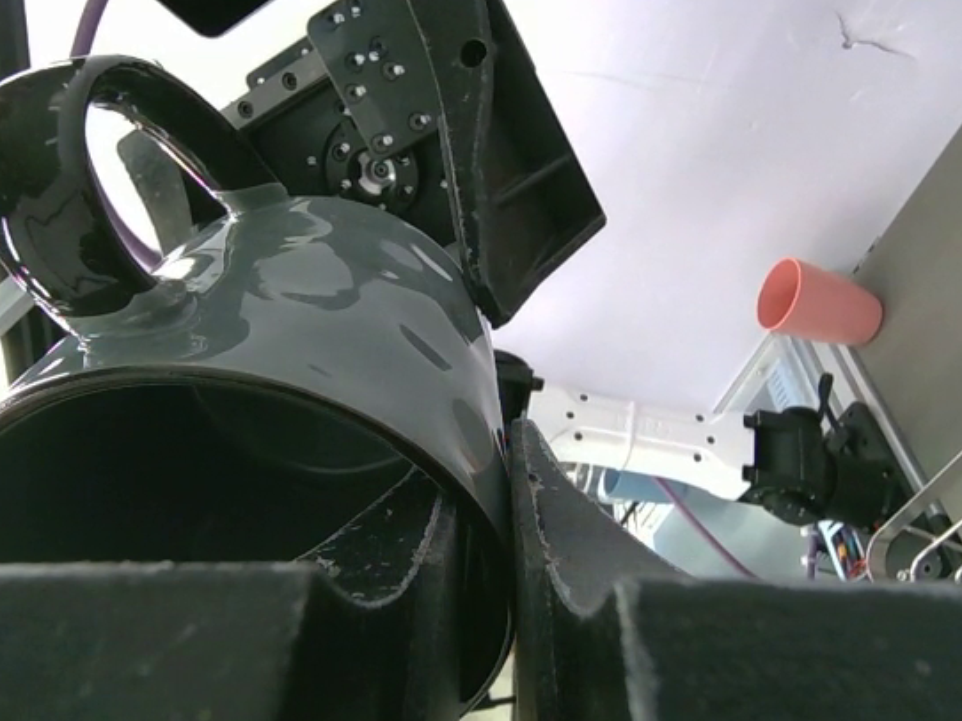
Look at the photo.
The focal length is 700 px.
<question>Would the pink cup go between two walls 0.09 m apart? True or false?</question>
<answer>true</answer>
<question>Please tell me the depth of the pink cup as seen from the camera.</question>
<answer>It's about 0.683 m away.</answer>
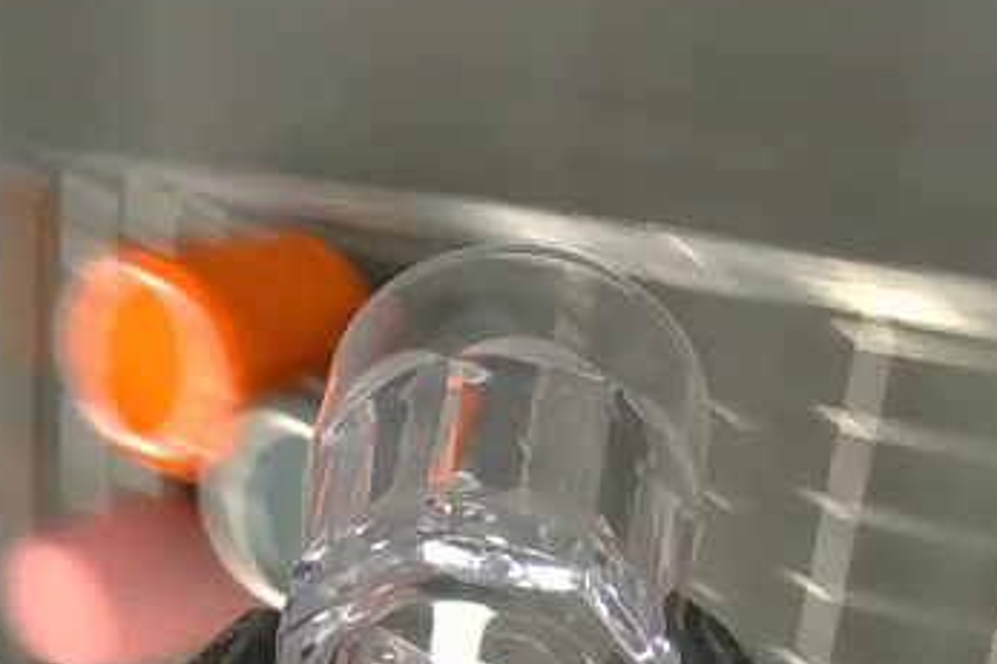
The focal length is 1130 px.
<question>Would the orange cup at (x=179, y=337) go between two walls 0.2 m apart? True or false?</question>
<answer>true</answer>
<question>Please tell me the depth of the orange cup at (x=179, y=337) as seen from the camera.</question>
<answer>It's about 0.411 m away.</answer>
